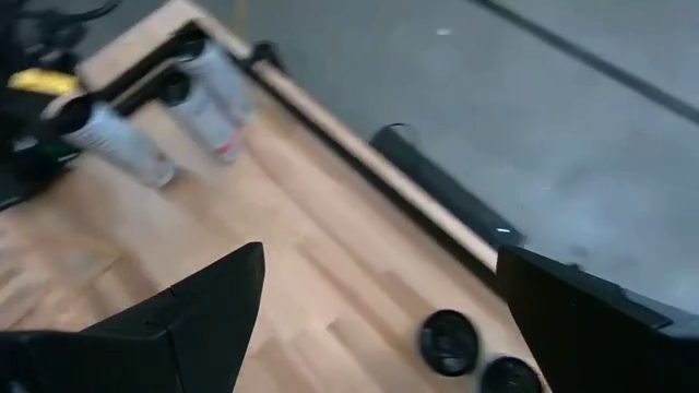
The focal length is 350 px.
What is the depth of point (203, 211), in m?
0.542
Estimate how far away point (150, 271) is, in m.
0.515
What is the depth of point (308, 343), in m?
0.455
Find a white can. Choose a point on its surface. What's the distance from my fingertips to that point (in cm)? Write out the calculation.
Where the fingertips would meet: pixel (390, 256), depth ≈ 10.9 cm
White can: pixel (95, 130), depth ≈ 41.8 cm
Forward = object depth - fingertip depth = 41.8 - 10.9 = 30.9 cm
Right of the fingertips ≈ -32.3 cm
Down from the fingertips ≈ -9.7 cm
Total distance = sqrt(forward^2 + right^2 + down^2) = sqrt(30.9^2 + (-32.3)^2 + (-9.7)^2) = 45.7 cm
